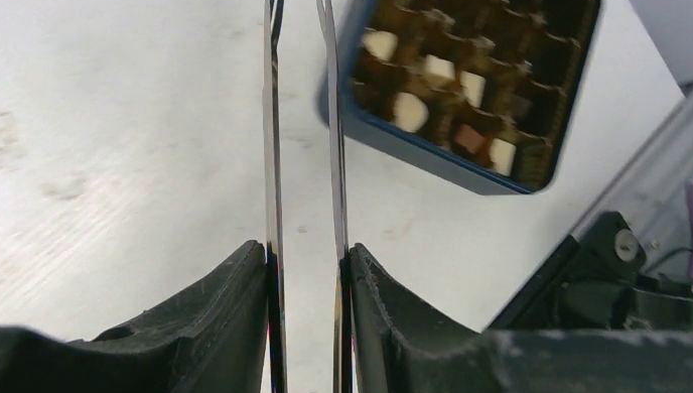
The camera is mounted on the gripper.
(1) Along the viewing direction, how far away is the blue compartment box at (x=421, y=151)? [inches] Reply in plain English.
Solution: Along the camera's viewing axis, the blue compartment box at (x=421, y=151) is 12.4 inches out.
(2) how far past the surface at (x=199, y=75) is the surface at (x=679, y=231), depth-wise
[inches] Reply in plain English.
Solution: The depth of the surface at (x=679, y=231) exceeds that of the surface at (x=199, y=75) by 6.9 inches.
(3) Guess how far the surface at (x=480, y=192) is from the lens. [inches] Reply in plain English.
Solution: The distance between the lens and the surface at (x=480, y=192) is 14.9 inches.
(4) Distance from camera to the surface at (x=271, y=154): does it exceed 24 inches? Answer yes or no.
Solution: No.
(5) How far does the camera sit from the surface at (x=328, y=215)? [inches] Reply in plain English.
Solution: From where the picture was taken, the surface at (x=328, y=215) is about 13.2 inches away.
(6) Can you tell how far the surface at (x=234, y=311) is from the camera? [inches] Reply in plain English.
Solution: Looking through the camera, the surface at (x=234, y=311) is about 3.6 inches away.
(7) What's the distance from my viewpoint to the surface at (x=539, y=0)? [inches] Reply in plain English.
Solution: Seen from the camera, the surface at (x=539, y=0) lies at a depth of 14.0 inches.
